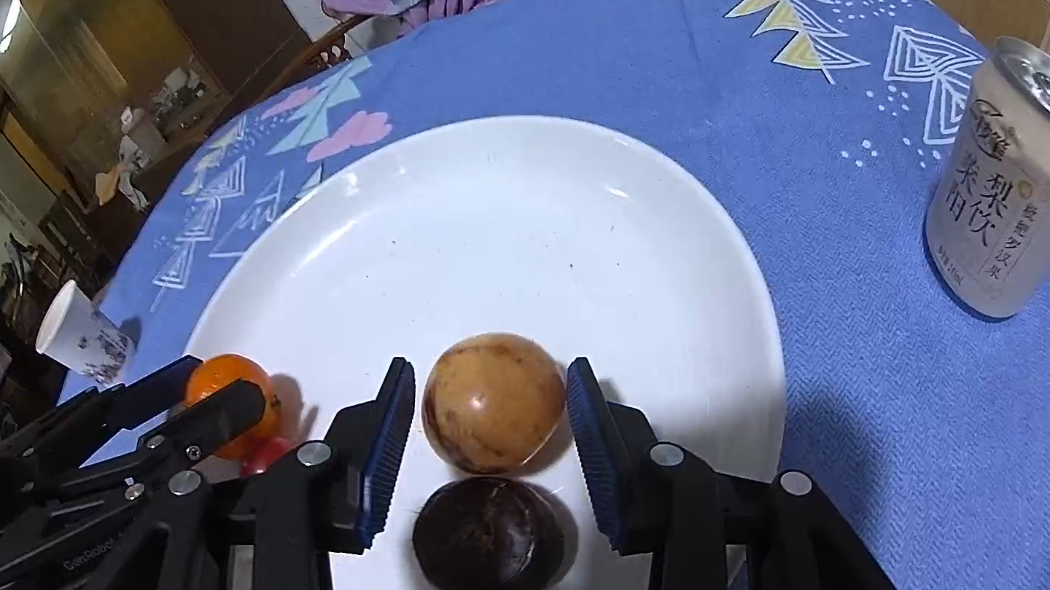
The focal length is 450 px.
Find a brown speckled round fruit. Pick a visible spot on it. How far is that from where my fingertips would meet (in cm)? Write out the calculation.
Where the fingertips would meet: pixel (494, 380), depth ≈ 12.9 cm
Brown speckled round fruit: pixel (494, 398), depth ≈ 11.1 cm
Forward = object depth − fingertip depth = 11.1 − 12.9 = -1.8 cm
Right of the fingertips ≈ 0.0 cm
Down from the fingertips ≈ 0.0 cm
Straight-line distance = √(forward² + right² + down²) = √((-1.8)² + 0.0² + 0.0²) = 1.8 cm
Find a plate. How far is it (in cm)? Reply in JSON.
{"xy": [562, 234], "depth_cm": 18.5}
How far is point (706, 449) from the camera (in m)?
0.107
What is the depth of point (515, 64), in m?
0.306
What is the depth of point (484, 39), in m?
0.349
